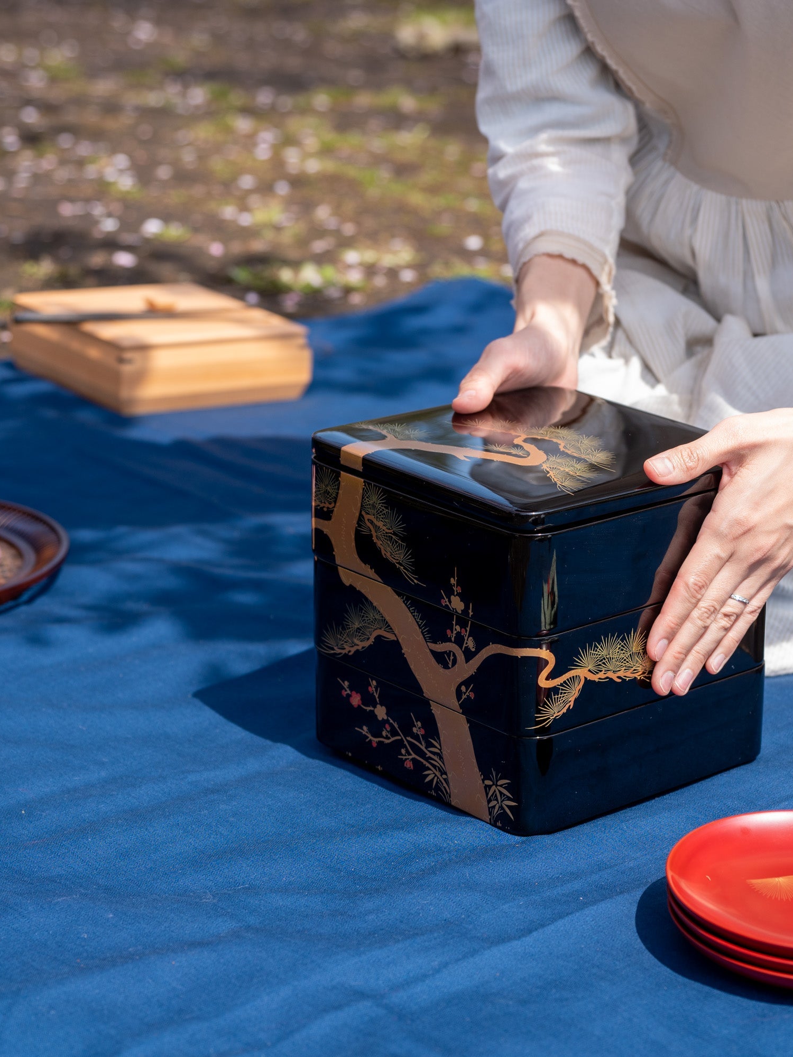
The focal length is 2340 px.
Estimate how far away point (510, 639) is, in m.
1.267
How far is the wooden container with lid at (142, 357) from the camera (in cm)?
215.6
